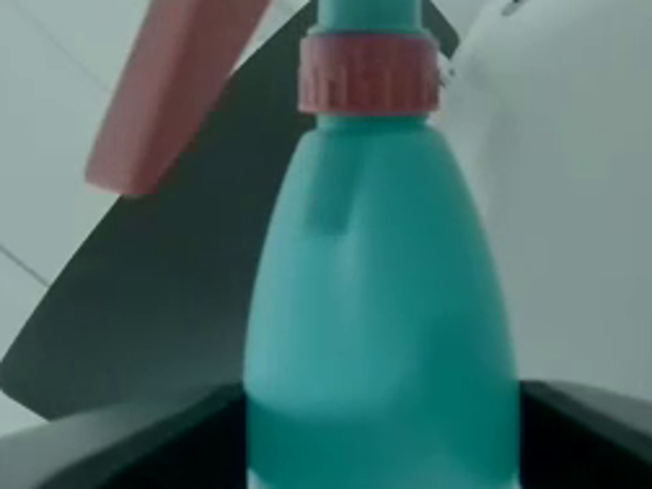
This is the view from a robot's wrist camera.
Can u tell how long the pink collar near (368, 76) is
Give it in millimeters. The length of the pink collar near (368, 76) is about 27 mm.
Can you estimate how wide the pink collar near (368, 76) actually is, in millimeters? From the image, the width of the pink collar near (368, 76) is estimated at 14 mm.
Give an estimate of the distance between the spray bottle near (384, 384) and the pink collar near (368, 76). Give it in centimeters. The 3D distance between the spray bottle near (384, 384) and the pink collar near (368, 76) comes to 5.4 cm.
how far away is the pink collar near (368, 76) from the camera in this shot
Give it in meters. The pink collar near (368, 76) is at a depth of 0.066 m.
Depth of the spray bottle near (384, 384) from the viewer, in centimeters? In camera coordinates, the spray bottle near (384, 384) has a depth of 6.4 cm.
